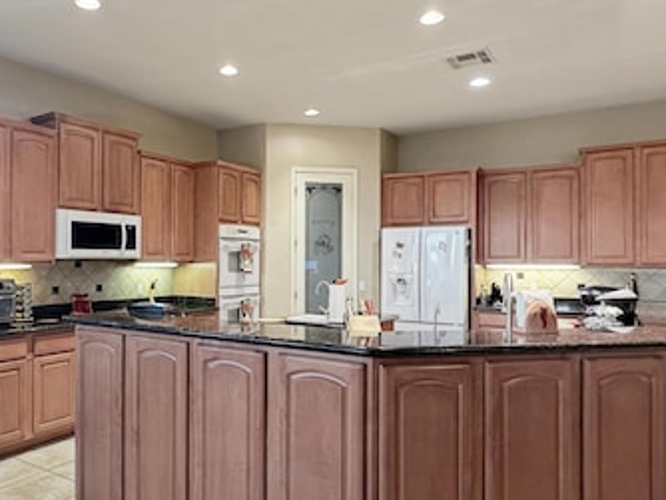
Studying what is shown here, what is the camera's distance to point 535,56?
456 cm

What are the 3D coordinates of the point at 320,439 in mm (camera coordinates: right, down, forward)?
(-67, 722, 2090)

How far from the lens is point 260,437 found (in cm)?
221

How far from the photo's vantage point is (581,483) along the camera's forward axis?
227 cm

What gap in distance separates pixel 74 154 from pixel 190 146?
6.39 feet

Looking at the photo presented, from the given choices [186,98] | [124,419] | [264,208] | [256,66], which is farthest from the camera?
[264,208]

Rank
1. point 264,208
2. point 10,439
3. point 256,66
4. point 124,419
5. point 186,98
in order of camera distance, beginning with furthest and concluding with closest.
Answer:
1. point 264,208
2. point 186,98
3. point 256,66
4. point 10,439
5. point 124,419

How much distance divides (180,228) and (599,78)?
13.3 feet

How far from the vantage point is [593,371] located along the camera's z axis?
90.0 inches

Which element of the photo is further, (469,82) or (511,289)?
(469,82)

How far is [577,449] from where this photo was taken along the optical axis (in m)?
2.27

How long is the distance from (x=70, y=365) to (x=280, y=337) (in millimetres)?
2577

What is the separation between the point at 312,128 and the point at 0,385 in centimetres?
432

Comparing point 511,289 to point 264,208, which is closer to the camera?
point 511,289

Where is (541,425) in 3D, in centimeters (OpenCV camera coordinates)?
(75, 66, 222)

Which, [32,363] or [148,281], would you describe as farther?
[148,281]

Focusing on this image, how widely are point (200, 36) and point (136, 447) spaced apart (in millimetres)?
2804

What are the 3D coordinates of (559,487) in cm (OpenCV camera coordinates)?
(83, 90, 224)

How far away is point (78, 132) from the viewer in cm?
429

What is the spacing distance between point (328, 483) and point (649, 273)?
202 inches

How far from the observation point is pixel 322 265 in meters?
6.47

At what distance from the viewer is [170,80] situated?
4.71 m

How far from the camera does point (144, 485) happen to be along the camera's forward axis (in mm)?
2523
